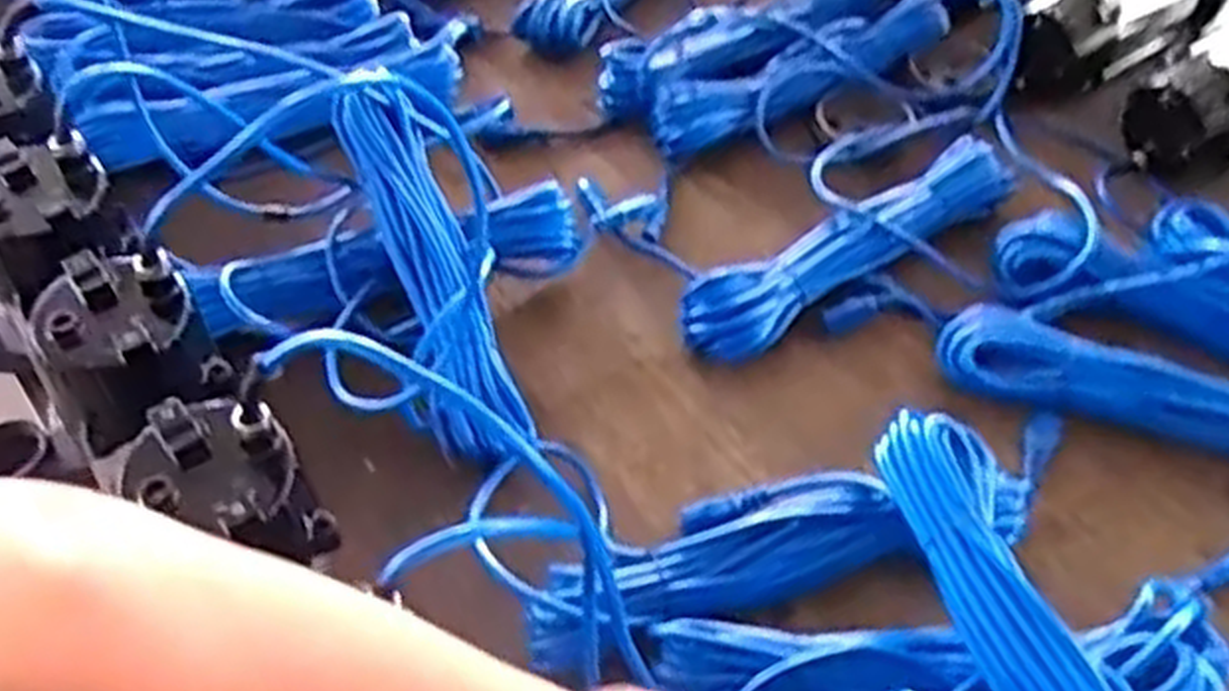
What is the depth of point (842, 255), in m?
0.957
